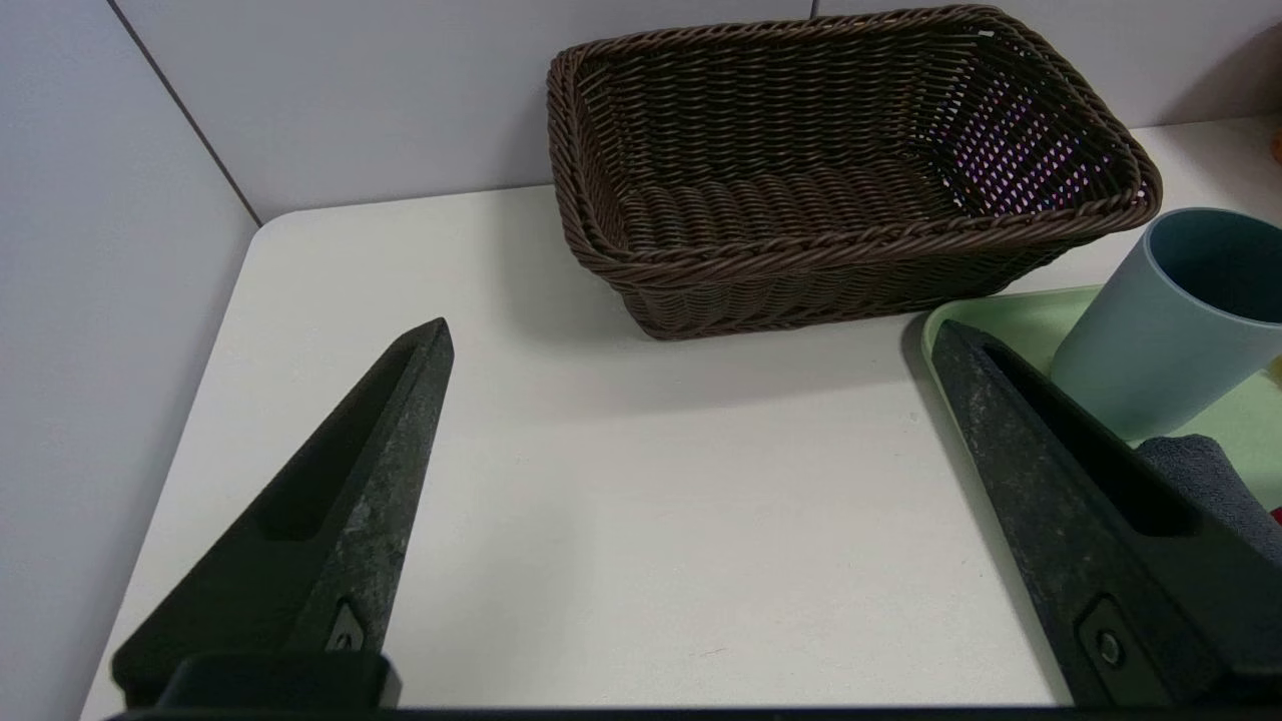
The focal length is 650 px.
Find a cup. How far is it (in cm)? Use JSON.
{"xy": [1177, 331], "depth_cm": 26.9}
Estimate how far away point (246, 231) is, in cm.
46.6
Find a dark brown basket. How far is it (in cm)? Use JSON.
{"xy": [825, 168], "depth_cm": 46.3}
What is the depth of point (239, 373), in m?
0.39
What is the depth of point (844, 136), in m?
0.45
